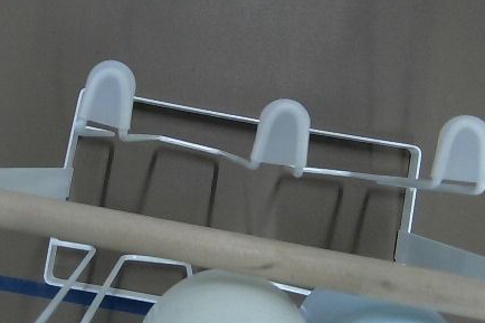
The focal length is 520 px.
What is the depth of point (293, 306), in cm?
18.4
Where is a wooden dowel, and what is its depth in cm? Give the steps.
Pixel: (179, 240)
Opposite edges: (250, 274), (257, 237)
Size in pixels = √((257 - 250)² + (274 - 237)²) = 38 px
True size ≈ 1.2 cm
Depth = focal length × true size / size in pixels = 520 × 1.2 / 38 = 16.4 cm
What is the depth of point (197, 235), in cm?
17.9
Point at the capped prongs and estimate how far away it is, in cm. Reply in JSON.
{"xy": [281, 130], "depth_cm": 19.5}
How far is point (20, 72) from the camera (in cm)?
35.7
